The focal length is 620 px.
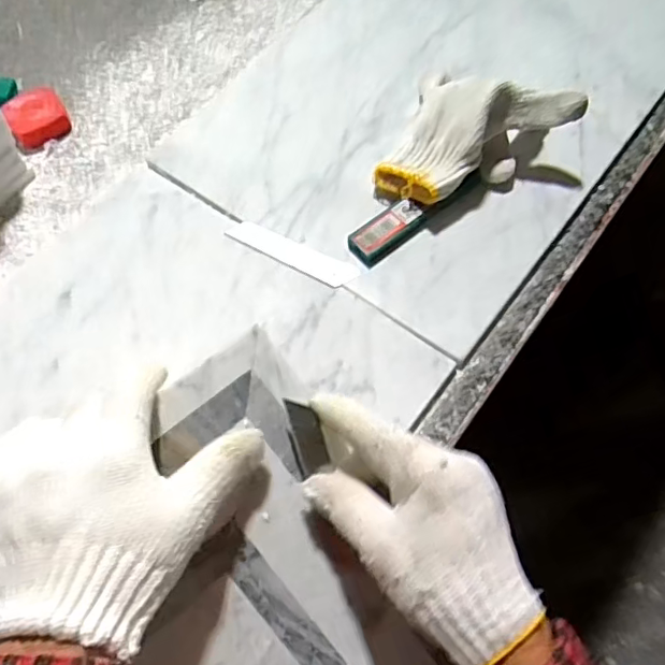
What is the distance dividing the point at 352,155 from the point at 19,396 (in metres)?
0.308

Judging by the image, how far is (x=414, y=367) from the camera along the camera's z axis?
0.417 metres

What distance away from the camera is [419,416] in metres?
0.399

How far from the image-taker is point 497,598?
0.909ft

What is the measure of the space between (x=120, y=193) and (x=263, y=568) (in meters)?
0.316

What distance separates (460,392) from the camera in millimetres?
417

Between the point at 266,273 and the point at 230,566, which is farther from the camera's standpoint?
the point at 266,273

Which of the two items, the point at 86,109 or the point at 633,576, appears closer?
the point at 86,109

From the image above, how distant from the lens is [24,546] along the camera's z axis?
267 millimetres

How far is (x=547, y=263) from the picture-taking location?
1.514 feet

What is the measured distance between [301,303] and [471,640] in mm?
247

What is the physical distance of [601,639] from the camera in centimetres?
110.1

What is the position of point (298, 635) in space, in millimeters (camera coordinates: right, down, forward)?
(-19, 169, 338)

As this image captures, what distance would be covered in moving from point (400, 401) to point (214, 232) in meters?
0.193

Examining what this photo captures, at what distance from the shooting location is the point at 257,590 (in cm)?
33.6

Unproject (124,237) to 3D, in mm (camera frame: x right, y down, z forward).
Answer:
(-159, -72, 475)

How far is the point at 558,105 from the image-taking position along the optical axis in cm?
45.0

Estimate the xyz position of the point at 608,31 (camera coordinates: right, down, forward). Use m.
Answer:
(0.243, -0.264, 0.554)

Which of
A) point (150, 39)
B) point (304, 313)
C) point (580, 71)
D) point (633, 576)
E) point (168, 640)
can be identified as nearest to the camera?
point (168, 640)

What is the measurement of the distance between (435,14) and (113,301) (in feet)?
1.291

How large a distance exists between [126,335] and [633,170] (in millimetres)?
417

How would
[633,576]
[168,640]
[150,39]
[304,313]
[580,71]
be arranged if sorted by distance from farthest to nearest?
[633,576], [150,39], [580,71], [304,313], [168,640]
